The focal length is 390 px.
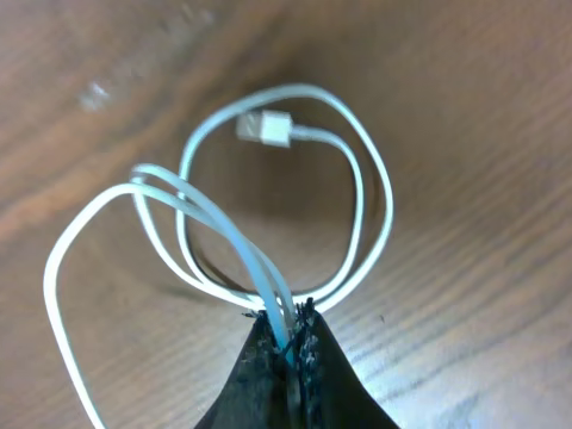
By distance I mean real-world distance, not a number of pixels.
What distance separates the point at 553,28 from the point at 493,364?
158 millimetres

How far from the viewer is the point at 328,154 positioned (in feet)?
0.62

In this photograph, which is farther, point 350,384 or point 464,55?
point 464,55

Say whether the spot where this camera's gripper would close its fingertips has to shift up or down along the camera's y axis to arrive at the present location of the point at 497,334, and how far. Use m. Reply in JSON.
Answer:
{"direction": "down", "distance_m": 0.021}

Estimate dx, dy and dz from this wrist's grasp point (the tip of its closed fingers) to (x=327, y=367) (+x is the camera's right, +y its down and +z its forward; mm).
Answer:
(9, -8, -27)

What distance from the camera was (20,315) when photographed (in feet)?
0.66

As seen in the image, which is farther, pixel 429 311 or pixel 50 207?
pixel 50 207

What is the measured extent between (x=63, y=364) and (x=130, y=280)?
5.8 centimetres

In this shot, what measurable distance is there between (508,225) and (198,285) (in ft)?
0.49

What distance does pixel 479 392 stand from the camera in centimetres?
17.8

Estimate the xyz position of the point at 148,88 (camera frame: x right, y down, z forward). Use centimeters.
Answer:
(-7.1, -6.5, 19.8)

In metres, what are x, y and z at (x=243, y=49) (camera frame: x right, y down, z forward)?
(-0.021, -0.083, 0.193)

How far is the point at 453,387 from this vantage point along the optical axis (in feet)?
0.59

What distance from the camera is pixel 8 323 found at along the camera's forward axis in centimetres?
20.3

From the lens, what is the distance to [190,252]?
19.4 cm

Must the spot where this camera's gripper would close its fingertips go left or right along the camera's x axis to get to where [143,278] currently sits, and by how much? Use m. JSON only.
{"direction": "left", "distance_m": 0.071}

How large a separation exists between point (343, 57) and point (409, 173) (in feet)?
0.21

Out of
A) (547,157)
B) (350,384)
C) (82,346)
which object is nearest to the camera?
(350,384)

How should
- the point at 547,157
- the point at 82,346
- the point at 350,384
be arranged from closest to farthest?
the point at 350,384 < the point at 547,157 < the point at 82,346

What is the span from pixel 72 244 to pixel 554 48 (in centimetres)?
25.5

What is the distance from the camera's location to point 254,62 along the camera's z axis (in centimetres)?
19.3

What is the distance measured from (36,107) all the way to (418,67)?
0.654ft

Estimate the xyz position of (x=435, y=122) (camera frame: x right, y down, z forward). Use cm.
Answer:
(7.1, -4.4, 18.3)

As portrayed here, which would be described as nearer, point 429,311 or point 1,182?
point 429,311

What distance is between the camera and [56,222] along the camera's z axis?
0.661ft

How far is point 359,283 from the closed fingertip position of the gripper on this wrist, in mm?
97

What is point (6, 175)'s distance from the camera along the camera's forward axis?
205 mm
